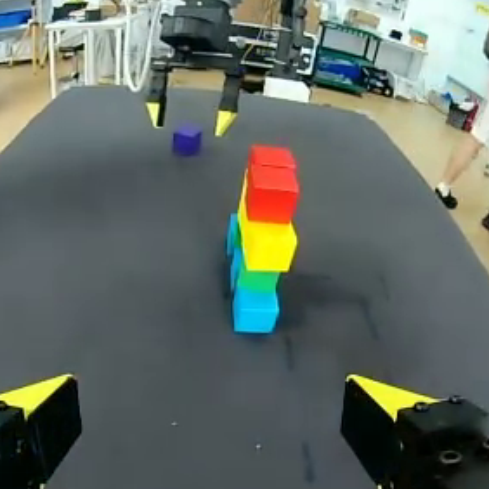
- Is the red cube at pixel [273, 186] positioned on the right or on the left of the purple cube at pixel [188, 136], as seen in the image?
- Right.
- To reach the purple cube at pixel [188, 136], which is stationary, would the yellow cube at pixel [269, 243] move closer to the camera or farther from the camera?
- Farther.
- in the image, relative to the purple cube at pixel [188, 136], is the yellow cube at pixel [269, 243] left or right?
- Right.
- Seen from the camera, does the purple cube at pixel [188, 136] appear closer or farther than the red cube at pixel [273, 186]?
- Farther.
- Robot gripper fingers open to 7 centimeters: is the red cube at pixel [273, 186] narrow enough to fit between them?
- Yep.
- Moving the purple cube at pixel [188, 136] toward the yellow cube at pixel [269, 243]: up or down, as seen in the picture?
- Down.
